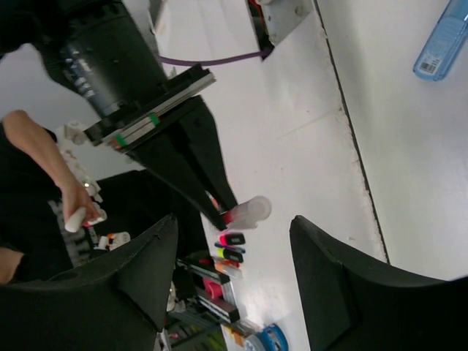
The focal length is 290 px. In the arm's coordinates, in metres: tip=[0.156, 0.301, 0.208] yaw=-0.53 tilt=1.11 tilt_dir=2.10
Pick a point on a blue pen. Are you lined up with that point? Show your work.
Blue pen: at (444, 44)
Where the gripper would land if lowered vertically: (243, 217)
Offset right in the picture ~ -0.025 m (as if seen from straight overhead; perspective puts the point's pixel right of the landing spot)
Offset up in the picture ~ 0.088 m
Picture right, in the arm's axes = (cos(yaw), sin(yaw)) = (cos(-0.53), sin(-0.53)) = (0.863, -0.506)
Picture up, in the arm's axes = (-sin(yaw), cos(yaw)) = (0.506, 0.863)
Move = offset right * picture right + offset up * picture up = -0.025 * (0.863, -0.506) + 0.088 * (0.506, 0.863) = (0.023, 0.089) m
Goal = tip + move = (0.156, 0.301) + (0.023, 0.089) = (0.179, 0.390) m
Distance to move = sqrt(0.023**2 + 0.089**2) = 0.092 m
Lined up (within 0.02 m)? 0.092 >= 0.02, so no
